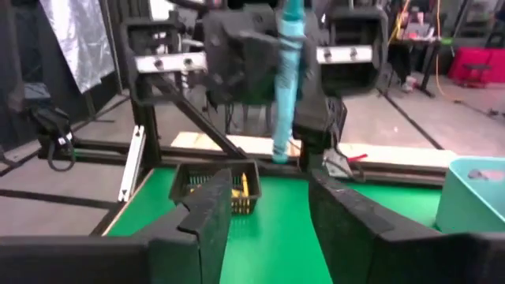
jaw tip to the small blue-grey plastic bin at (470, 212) distance: 15.8 inches
